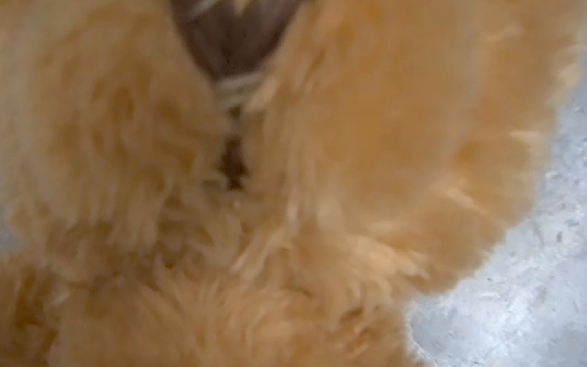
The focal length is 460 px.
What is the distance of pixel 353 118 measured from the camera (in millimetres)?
65

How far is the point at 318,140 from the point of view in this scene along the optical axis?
63 mm

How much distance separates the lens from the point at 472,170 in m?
0.08

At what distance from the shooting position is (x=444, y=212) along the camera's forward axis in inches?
3.13

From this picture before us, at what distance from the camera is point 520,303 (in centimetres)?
15.8

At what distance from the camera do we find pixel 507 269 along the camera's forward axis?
0.16m

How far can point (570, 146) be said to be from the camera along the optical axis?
0.16 meters
